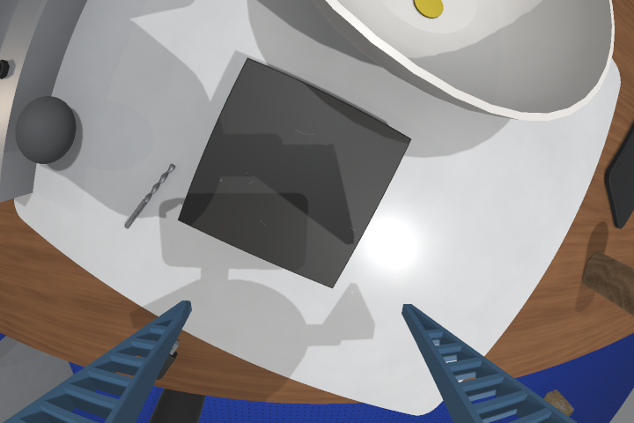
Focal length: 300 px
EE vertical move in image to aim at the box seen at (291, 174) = Up.
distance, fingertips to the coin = 6.8 inches.
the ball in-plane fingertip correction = 5.3 inches left; 3.1 inches up.
